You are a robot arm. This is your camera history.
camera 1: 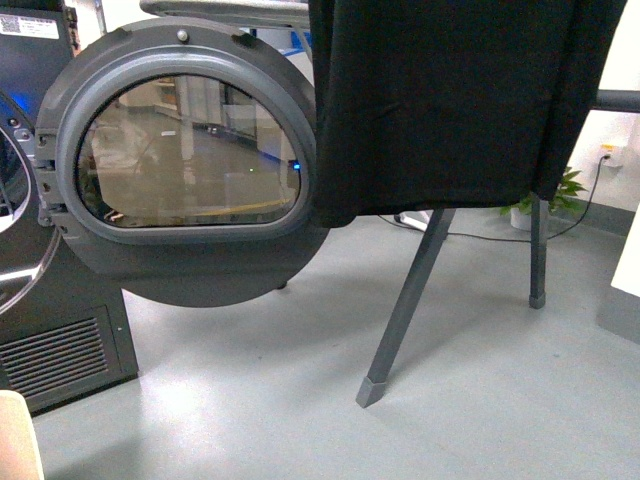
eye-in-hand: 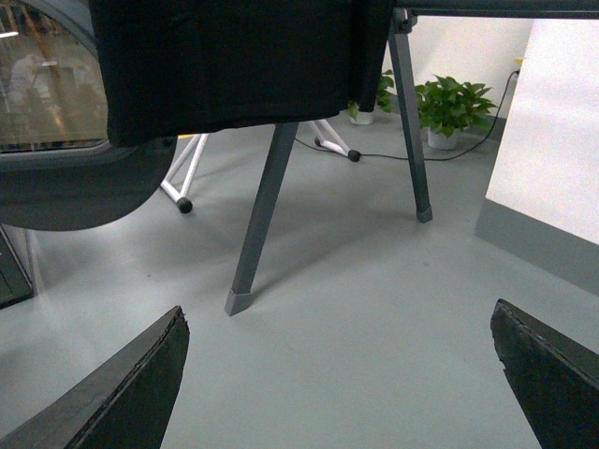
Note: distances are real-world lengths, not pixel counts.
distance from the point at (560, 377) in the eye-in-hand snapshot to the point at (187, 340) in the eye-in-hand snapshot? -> 8.8 cm.
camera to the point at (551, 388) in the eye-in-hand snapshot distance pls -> 7.9 cm.
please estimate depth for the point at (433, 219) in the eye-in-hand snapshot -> 126.1 cm.
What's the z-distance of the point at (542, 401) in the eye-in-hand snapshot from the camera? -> 8.2 cm.
